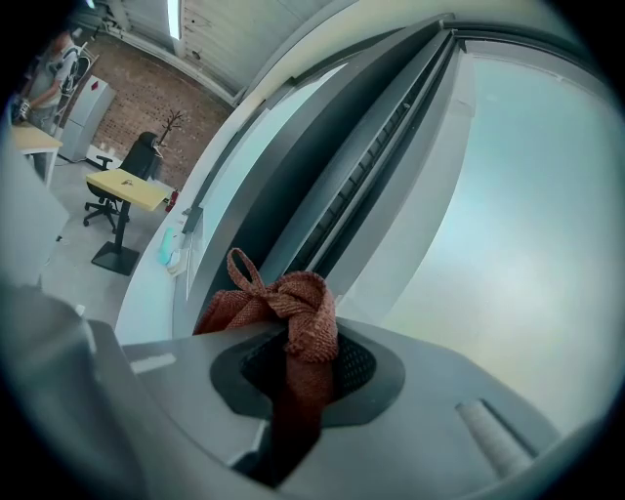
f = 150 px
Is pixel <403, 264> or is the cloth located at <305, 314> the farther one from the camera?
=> The farther one is pixel <403, 264>.
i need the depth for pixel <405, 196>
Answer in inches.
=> Looks like 5.7 in.
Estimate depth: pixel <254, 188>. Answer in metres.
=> About 0.117 m.
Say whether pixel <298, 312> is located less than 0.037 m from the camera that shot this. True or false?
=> False
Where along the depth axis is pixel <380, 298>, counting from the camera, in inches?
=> That's 5.3 in.
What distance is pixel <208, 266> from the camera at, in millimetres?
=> Estimated at 136 mm.
